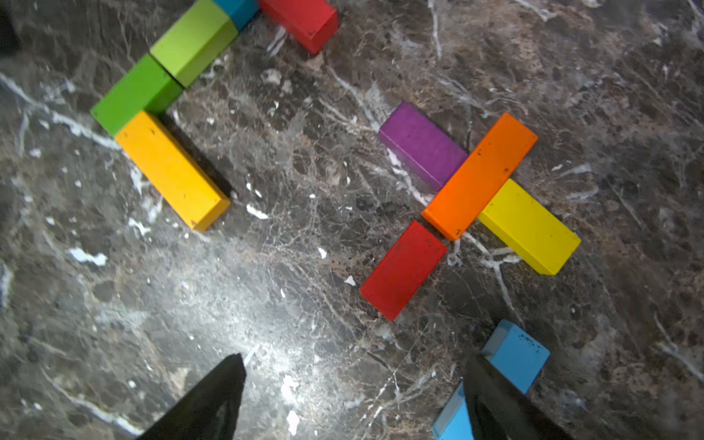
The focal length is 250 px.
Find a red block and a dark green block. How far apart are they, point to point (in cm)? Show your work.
Red block: at (402, 270), depth ≈ 16.6 cm
Dark green block: at (136, 91), depth ≈ 18.5 cm
Gap across the image ≈ 23.0 cm
Depth gap = 18.5 − 16.6 = 1.9 cm
Straight-line distance = √(gap across the image² + depth gap²) = √(23.0² + 1.9²) = 23.1 cm
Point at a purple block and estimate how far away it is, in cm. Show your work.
Position in the image: (421, 145)
Edge pixels: (388, 117), (454, 173)
Size in the image = √((454 − 388)² + (173 − 117)²) = 87 px
Actual size ≈ 5.9 cm
Depth = focal length × actual size ÷ size in the image = 250 × 5.9 ÷ 87 = 17.0 cm
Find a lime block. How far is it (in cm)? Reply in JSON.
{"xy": [194, 41], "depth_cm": 18.7}
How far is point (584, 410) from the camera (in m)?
0.17
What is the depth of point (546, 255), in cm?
16.3
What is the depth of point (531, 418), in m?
0.06
